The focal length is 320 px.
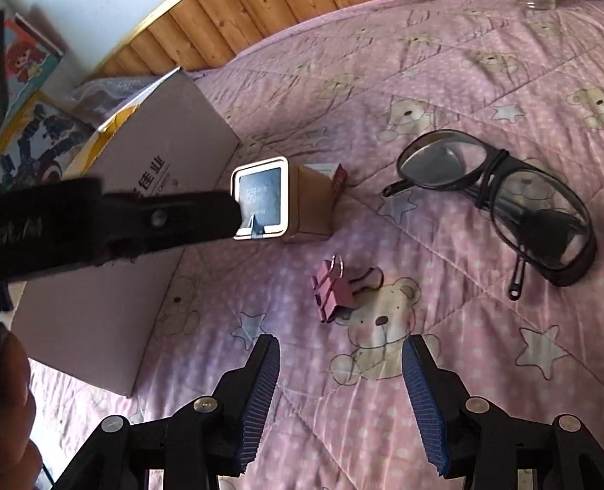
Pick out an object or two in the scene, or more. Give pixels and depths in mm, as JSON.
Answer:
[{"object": "clips", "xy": [335, 289], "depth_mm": 181}]

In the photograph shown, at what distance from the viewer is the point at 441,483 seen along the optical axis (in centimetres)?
10.6

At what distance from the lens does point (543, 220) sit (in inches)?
5.74

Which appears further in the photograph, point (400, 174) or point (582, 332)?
point (400, 174)

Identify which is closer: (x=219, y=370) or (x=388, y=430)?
(x=388, y=430)

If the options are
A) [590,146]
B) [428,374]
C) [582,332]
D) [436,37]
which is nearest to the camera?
[428,374]

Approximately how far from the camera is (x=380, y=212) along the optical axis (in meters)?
0.211

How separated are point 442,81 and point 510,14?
22.6 centimetres

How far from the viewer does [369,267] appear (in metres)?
0.192

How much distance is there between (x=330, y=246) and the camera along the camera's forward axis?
216mm

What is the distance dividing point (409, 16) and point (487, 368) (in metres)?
0.514

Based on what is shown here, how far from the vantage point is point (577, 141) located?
15.9 cm

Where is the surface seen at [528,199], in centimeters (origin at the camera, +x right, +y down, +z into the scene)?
(13.4, -2.9, 15.8)

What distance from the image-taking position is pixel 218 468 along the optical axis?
63mm

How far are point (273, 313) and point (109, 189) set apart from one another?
168 mm

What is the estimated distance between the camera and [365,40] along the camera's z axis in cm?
40.2

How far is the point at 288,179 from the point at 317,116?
0.569 ft

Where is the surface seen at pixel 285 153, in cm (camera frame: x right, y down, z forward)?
(-1.8, -9.0, 31.0)
